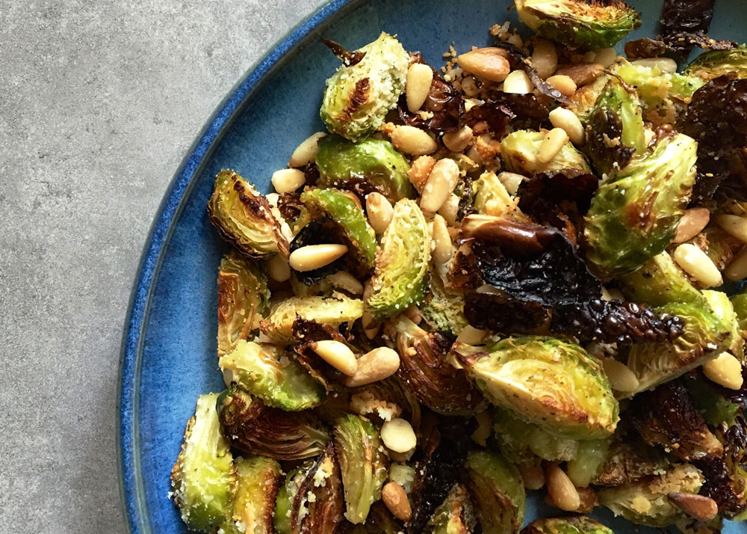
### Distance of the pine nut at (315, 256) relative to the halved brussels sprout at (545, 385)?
0.059 meters.

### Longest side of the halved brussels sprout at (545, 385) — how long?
0.038 meters.

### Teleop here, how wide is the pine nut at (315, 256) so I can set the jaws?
0.005 meters.

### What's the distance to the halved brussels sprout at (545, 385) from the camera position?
0.190 meters.

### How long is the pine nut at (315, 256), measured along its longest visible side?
0.014 meters.

